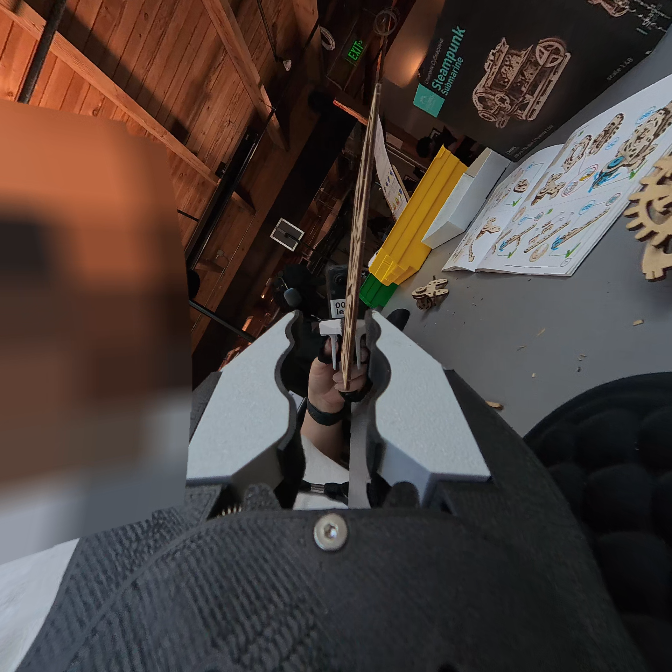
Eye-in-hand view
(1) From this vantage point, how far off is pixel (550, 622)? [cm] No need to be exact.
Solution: 4
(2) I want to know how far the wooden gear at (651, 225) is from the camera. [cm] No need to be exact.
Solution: 10
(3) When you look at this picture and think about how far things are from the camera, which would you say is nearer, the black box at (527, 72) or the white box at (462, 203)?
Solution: black box
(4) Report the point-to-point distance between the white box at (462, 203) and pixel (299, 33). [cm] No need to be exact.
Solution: 548
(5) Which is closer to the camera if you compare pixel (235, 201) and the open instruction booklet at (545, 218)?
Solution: open instruction booklet at (545, 218)
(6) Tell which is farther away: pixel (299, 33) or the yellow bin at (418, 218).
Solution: pixel (299, 33)
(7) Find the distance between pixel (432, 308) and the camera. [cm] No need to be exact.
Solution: 39
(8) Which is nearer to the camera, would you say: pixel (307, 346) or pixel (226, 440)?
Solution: pixel (226, 440)
